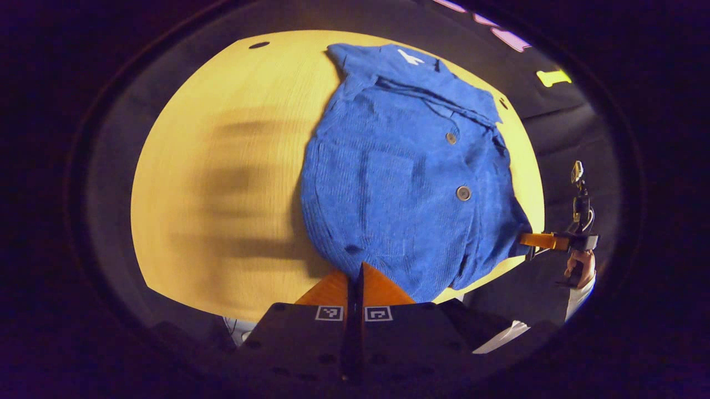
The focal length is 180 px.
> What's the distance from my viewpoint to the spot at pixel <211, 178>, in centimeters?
14.6
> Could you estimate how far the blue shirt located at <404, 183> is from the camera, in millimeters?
203
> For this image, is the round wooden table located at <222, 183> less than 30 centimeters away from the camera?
Yes
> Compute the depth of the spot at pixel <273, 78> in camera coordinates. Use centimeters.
17.4
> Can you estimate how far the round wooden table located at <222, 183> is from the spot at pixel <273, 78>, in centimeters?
18.4
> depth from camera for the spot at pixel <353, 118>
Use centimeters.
19.6
